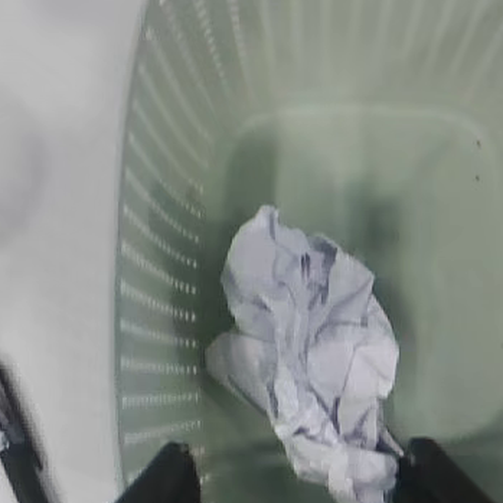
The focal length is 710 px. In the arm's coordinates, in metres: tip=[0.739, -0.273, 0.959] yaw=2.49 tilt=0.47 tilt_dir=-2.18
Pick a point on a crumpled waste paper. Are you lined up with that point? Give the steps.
Crumpled waste paper: at (312, 359)
Spot straight below the gripper: (295, 409)
Offset right in the picture ≈ 0.006 m
Offset up in the picture ≈ 0.015 m
Picture right, in the arm's axes = (cos(yaw), sin(yaw)) = (cos(2.49), sin(2.49)) = (-0.795, 0.606)
Picture up, in the arm's axes = (-sin(yaw), cos(yaw)) = (-0.606, -0.795)
Move = offset right · picture right + offset up · picture up = 0.006 · (-0.795, 0.606) + 0.015 · (-0.606, -0.795) = (-0.014, -0.008) m
Target = tip + move = (0.739, -0.273) + (-0.014, -0.008) = (0.725, -0.281) m
Distance to move = √((-0.014)² + (-0.008)²) = 0.016 m
Lined up (within 0.02 m)? 0.016 < 0.02, so yes
